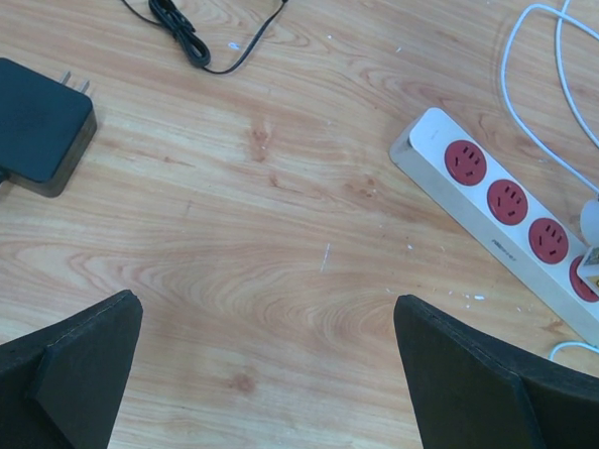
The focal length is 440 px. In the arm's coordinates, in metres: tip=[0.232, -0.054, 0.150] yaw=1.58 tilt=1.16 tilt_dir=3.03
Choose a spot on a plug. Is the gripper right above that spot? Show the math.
Plug: at (21, 128)
Going straight down, the gripper lands at: (213, 330)
Offset right in the picture: about -0.122 m
Offset up in the picture: about 0.106 m
Picture right, in the arm's axes = (cos(yaw), sin(yaw)) = (cos(1.58), sin(1.58)) = (-0.009, 1.000)
Picture up, in the arm's axes = (-sin(yaw), cos(yaw)) = (-1.000, -0.009)
Move = offset right * picture right + offset up * picture up = -0.122 * (-0.009, 1.000) + 0.106 * (-1.000, -0.009) = (-0.105, -0.123) m
Goal = tip + move = (0.232, -0.054) + (-0.105, -0.123) = (0.127, -0.177) m
Length of the move = sqrt((-0.105)^2 + (-0.123)^2) = 0.162 m
Lined up (within 0.02 m)? 0.162 >= 0.02, so no
